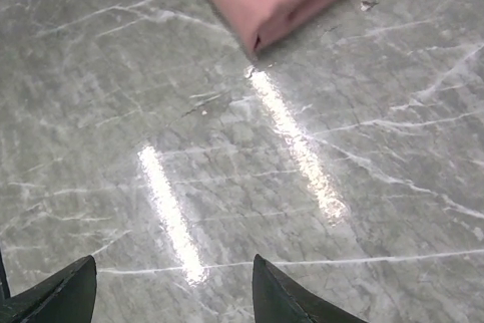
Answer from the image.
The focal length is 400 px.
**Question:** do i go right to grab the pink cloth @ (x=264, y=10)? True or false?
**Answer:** True.

